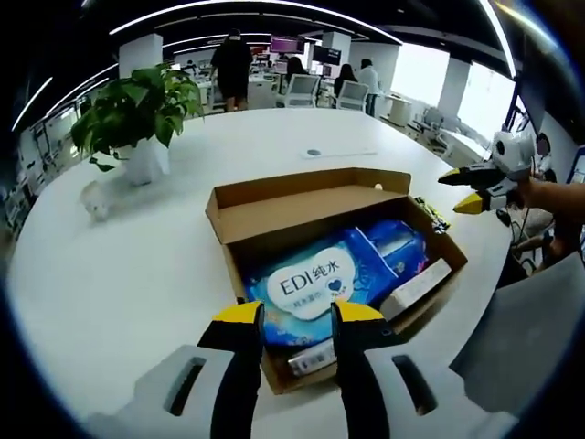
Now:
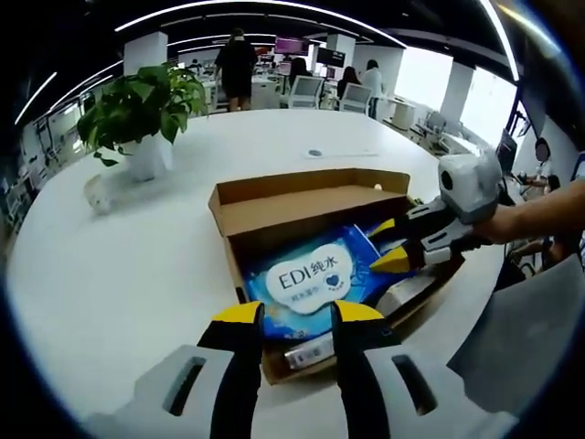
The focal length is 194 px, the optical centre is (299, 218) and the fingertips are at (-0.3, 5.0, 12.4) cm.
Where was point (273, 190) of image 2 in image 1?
[272, 193]
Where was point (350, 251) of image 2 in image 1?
[352, 254]
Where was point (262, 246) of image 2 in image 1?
[263, 251]
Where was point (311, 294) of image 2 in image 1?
[313, 299]
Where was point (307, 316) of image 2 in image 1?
[310, 322]
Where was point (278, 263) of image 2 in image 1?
[279, 269]
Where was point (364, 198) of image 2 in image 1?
[365, 198]
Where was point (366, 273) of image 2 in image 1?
[369, 277]
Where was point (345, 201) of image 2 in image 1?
[345, 203]
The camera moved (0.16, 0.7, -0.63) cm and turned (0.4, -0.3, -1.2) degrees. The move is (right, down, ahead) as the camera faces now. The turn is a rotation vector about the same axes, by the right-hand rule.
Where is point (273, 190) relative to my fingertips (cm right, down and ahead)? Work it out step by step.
Same point in image 1: (272, 193)
Lens distortion: small
Without the rotation = (272, 193) rotated by (-0.4, 0.3, 1.2) degrees = (274, 194)
Disparity in y = 194 − 190 = 4 px, too small to triangulate
Estimated depth ≈ 36.1 cm
Right of the camera = (x − centre x) × depth ÷ focal length = (273 − 299) × 36.1 ÷ 194 = -4.8 cm
Down from the camera = (y − centre y) × depth ÷ focal length = (190 − 218) × 36.1 ÷ 194 = -5.2 cm
From the fingertips = (right, down, depth) − fingertips = (-4.8, -5.2, 36.1) − (-0.3, 5.0, 12.4) = (-4.5, -10.2, 23.7) cm
Between the fingers? no
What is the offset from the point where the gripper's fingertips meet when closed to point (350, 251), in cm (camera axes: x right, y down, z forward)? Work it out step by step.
Same point in image 1: (352, 254)
Lens distortion: small
Without the rotation = (352, 254) rotated by (-0.4, 0.3, 1.2) degrees = (352, 257)
Disparity in y = 257 − 251 = 6 px, too small to triangulate
Estimated depth ≈ 24.6 cm
Right of the camera ≈ 6.7 cm
Down from the camera ≈ 4.3 cm
From the fingertips = (right, down, depth) − fingertips = (6.7, 4.3, 24.6) − (-0.3, 5.0, 12.4) = (7.0, -0.7, 12.2) cm
Between the fingers? no
